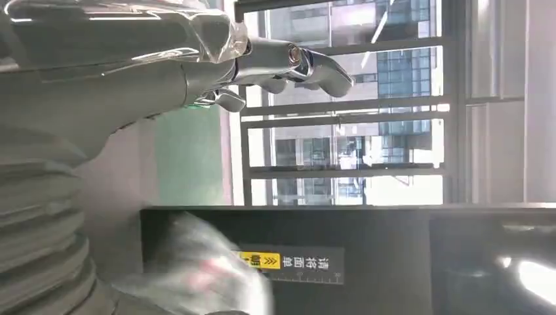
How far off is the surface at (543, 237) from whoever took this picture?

approximately 0.311 metres

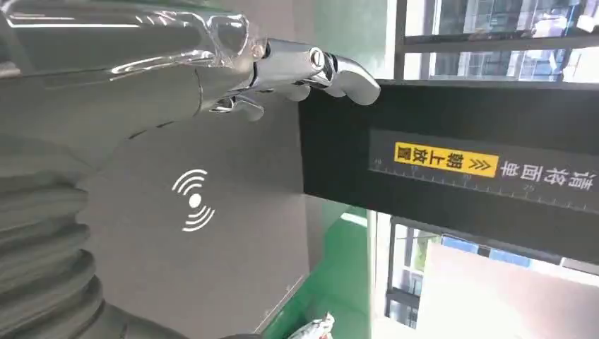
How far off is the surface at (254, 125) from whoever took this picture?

approximately 0.307 metres

